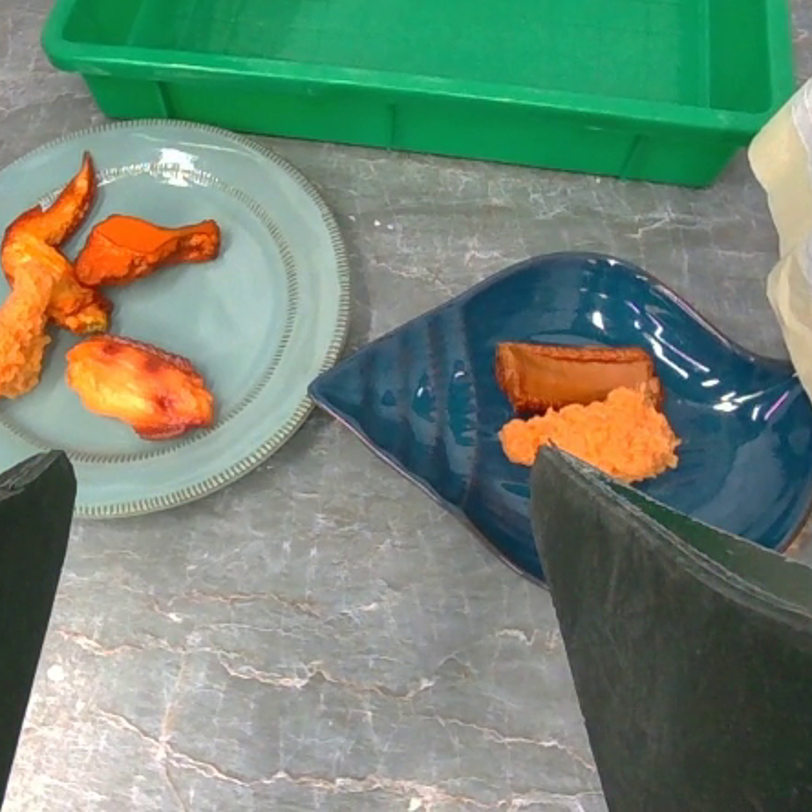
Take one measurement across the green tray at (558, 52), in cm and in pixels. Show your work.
Physical size ~ 36.3 cm
Opposite edges: (52, 60), (790, 60)
Size in the image = 790 - 52 = 738 px
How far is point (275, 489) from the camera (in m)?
0.365
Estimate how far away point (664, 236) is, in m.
0.409
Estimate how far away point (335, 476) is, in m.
0.366
